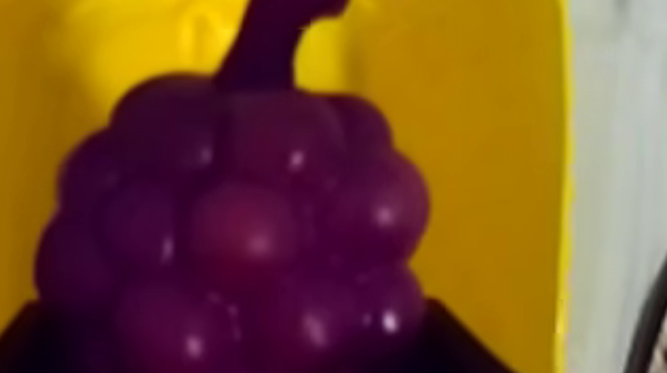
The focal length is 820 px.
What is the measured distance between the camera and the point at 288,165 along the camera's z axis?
0.111 m

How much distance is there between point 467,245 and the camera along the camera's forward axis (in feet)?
0.845

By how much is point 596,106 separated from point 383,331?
0.850 ft

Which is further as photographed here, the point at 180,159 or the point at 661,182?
the point at 661,182

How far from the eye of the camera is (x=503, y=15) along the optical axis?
24.2cm

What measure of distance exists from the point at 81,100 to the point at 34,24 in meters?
0.034

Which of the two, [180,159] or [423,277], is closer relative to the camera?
[180,159]

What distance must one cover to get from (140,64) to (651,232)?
22.9cm

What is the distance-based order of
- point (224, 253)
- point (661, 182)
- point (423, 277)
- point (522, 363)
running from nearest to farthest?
point (224, 253), point (522, 363), point (423, 277), point (661, 182)

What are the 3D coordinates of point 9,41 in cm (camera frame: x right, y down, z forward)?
(-11.7, -5.3, 27.8)

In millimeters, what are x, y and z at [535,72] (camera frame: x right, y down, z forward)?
(59, -32, 230)

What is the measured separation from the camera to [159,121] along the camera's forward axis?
114mm

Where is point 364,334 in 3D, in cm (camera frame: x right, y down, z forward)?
(0.4, 2.0, 11.2)

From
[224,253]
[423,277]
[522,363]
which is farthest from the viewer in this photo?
[423,277]

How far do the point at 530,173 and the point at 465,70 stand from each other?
4.9cm

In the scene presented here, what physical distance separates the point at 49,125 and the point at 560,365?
0.200 meters

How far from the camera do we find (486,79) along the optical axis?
0.252 m

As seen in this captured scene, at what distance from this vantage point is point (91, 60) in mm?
299

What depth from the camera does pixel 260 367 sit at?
10.7 centimetres

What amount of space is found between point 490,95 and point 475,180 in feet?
0.088

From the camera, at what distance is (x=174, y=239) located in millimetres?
108

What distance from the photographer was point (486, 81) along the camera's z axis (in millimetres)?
252

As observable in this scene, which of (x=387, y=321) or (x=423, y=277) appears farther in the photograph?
(x=423, y=277)
